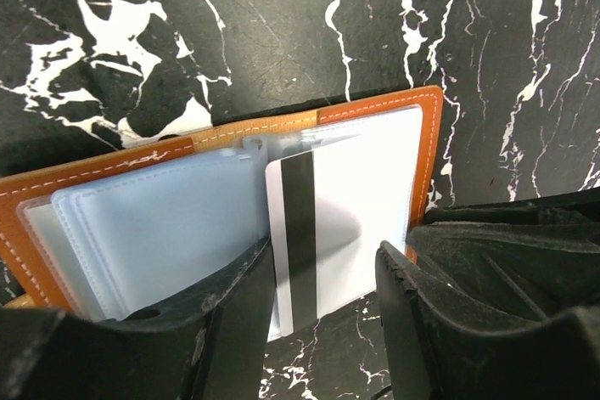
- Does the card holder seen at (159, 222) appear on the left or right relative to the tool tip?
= left
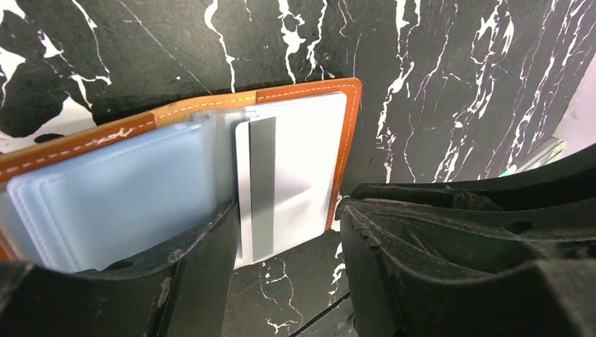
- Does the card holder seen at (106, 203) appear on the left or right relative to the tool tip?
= left
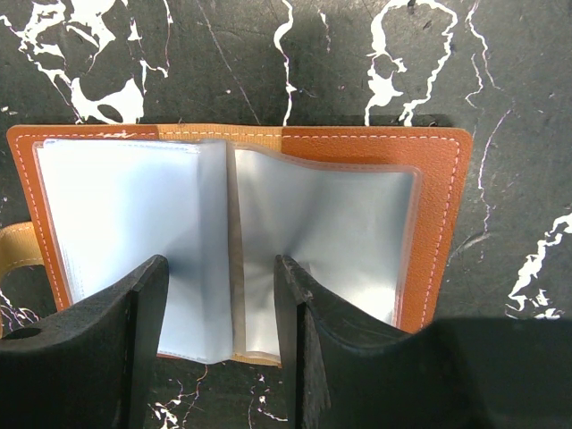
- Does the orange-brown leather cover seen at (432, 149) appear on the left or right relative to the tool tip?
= right
